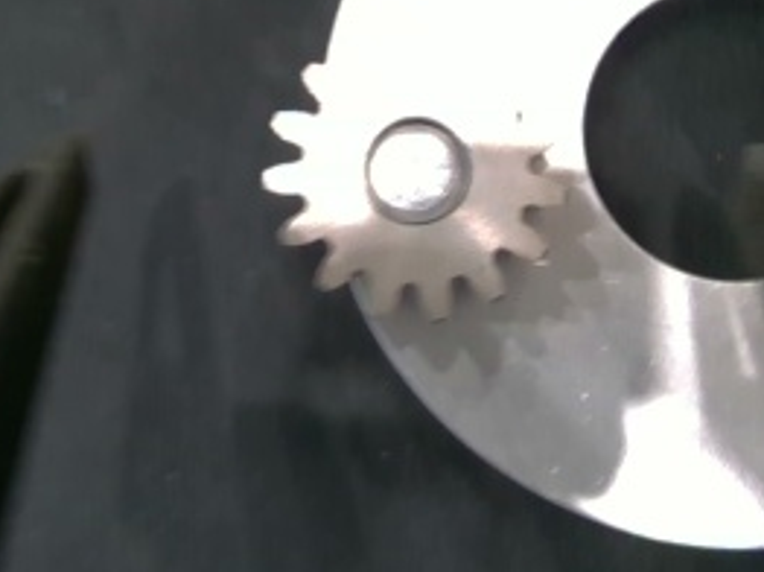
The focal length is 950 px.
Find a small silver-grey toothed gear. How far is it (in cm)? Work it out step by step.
Pixel: (415, 196)
Edges: (284, 164), (532, 258)
Apparent span = sqrt((532 - 284)^2 + (258 - 164)^2) = 265 px
True span ≈ 4.4 cm
Distance = focal length * true span / apparent span = 950 * 4.4 / 265 = 15.8 cm
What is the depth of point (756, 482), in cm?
15.9
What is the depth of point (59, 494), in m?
0.175
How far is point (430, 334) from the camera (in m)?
0.166
